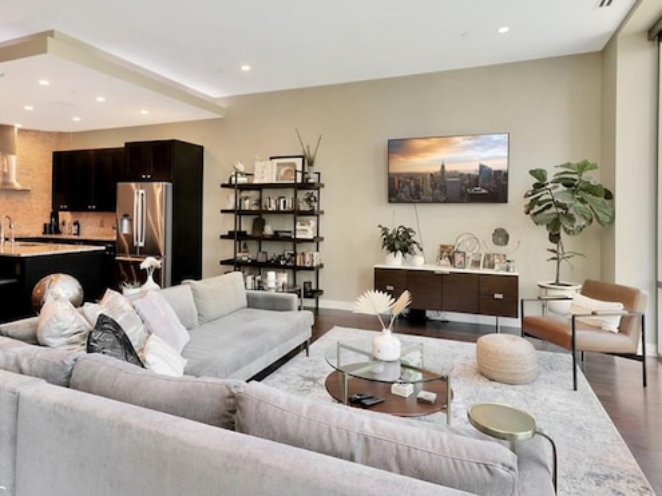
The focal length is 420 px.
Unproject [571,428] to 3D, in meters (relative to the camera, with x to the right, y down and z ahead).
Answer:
(1.57, 1.18, 2.82)

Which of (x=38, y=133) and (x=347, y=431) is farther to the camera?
(x=38, y=133)

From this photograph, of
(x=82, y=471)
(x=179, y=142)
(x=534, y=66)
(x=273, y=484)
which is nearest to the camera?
(x=273, y=484)

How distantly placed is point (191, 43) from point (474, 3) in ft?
9.79

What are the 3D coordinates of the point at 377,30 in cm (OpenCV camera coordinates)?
(48, -229, 432)

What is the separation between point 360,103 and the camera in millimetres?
6016

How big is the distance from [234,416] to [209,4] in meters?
3.72

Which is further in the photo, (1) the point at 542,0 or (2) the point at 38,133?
(2) the point at 38,133

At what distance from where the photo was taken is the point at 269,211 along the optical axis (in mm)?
6262

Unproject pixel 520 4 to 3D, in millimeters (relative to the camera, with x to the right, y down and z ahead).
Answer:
(1741, -2244, 3854)

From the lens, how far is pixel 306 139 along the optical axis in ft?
20.7

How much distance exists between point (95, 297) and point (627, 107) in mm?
6872

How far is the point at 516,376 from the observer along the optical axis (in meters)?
3.45

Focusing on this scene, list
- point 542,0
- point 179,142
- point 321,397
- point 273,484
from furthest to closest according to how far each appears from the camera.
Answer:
1. point 179,142
2. point 542,0
3. point 321,397
4. point 273,484

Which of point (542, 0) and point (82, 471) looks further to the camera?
point (542, 0)

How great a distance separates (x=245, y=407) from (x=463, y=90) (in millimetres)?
5340

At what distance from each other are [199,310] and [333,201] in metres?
3.13

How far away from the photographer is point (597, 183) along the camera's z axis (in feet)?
15.9

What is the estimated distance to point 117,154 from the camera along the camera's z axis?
737cm

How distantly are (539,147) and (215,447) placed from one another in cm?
534

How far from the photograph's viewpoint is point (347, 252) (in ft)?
20.2

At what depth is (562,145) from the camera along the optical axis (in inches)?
204

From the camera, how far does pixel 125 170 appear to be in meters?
7.19
